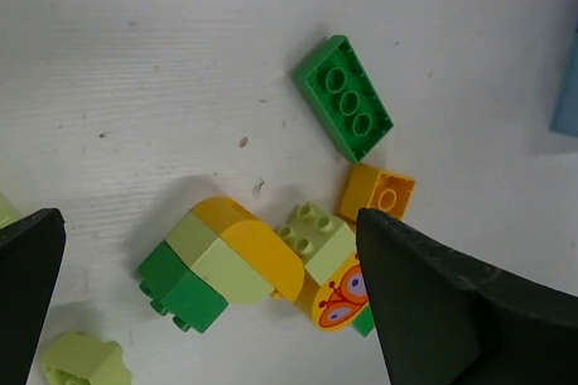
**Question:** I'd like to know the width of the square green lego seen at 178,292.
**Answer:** Best guess: 0.024 m.

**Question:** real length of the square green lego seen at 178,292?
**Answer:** Estimated 0.043 m.

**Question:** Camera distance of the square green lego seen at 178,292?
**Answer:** About 0.216 m.

